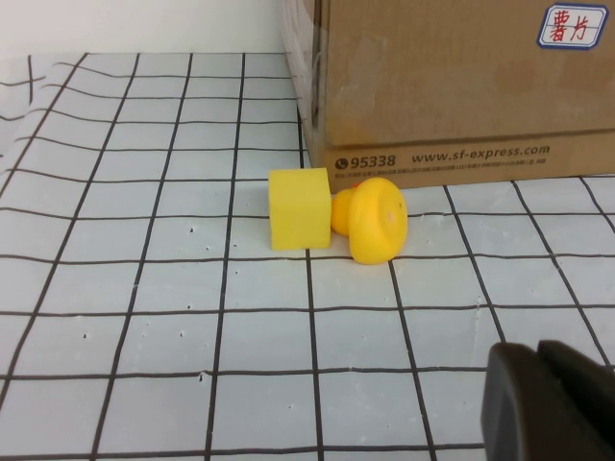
**How far off is the yellow foam cube from whoever took this picture in millimetres? Return JSON.**
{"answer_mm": 328}

**At what distance from the camera does the white gridded worktop appear in millimetres? Return JSON.**
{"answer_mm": 322}

**will need to grip the yellow rounded plastic toy, how wide is it
Use millimetres. Return JSON.**
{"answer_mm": 44}

**Could you tell me how far apart the white gridded worktop @ (x=192, y=287) and the yellow rounded plastic toy @ (x=376, y=220) really are in millimetres? Return JSON.**
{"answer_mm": 108}

